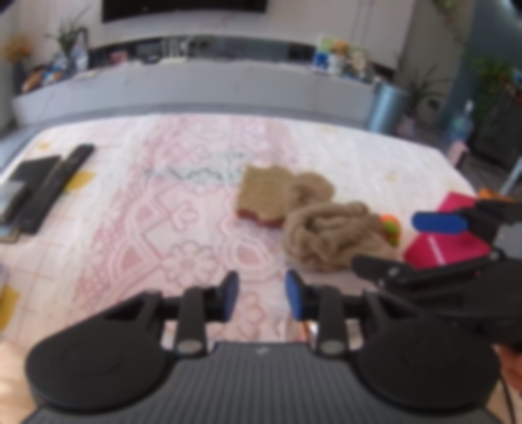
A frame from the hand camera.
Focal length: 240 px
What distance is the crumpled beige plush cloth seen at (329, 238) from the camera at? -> 20.2 cm.
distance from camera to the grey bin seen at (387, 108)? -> 143.7 cm.
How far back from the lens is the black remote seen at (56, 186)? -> 28.0 cm.
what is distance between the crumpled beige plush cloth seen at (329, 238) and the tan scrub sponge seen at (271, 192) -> 10.6 cm.
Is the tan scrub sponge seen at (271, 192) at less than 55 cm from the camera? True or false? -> True.
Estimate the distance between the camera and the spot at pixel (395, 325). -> 6.3 cm.
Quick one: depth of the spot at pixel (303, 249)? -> 20.8 cm.
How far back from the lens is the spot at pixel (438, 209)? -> 23.2 cm.
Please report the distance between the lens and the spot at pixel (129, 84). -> 132.1 cm.
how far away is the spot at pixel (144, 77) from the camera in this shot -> 131.4 cm.
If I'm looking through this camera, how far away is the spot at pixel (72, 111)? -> 134.0 cm.
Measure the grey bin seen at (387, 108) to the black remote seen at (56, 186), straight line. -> 182.8 cm.
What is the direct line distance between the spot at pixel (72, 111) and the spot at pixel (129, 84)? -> 57.0 cm.
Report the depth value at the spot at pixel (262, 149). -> 41.6 cm.
